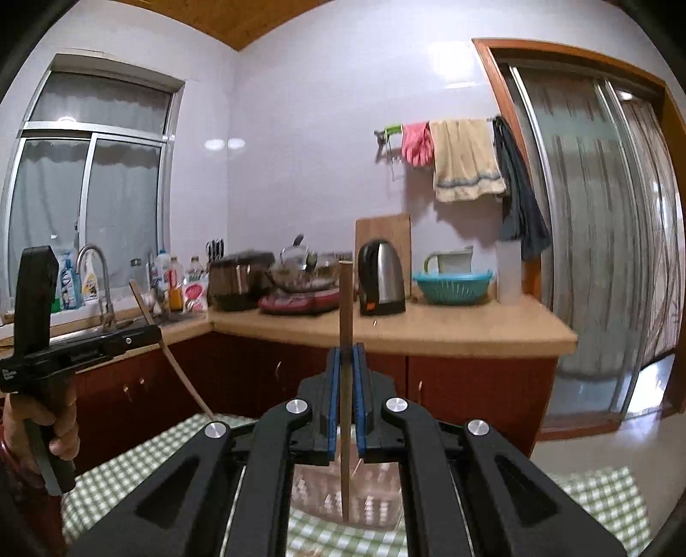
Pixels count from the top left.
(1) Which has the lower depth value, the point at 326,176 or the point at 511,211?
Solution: the point at 511,211
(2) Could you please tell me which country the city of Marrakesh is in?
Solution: Marrakesh is in Morocco.
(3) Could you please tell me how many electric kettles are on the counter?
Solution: Just one kettle.
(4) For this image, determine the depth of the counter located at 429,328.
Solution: 24.5 inches
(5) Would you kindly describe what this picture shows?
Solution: It shows a kitchen with dark red cabinets, a light wood-coloured worktop with cookware on it, cloths hanging on the wall, and grippers handling thin wooden sticks above a checked green and white cloth.
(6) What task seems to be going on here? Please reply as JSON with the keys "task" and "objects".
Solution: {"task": "handling thin sticks with grippers, possibly to put them in or take them out of a basket", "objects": ["thin wooden sticks", "pale pink basket"]}
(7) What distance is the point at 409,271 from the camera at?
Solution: 41.3 inches
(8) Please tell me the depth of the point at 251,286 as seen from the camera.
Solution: 40.6 inches
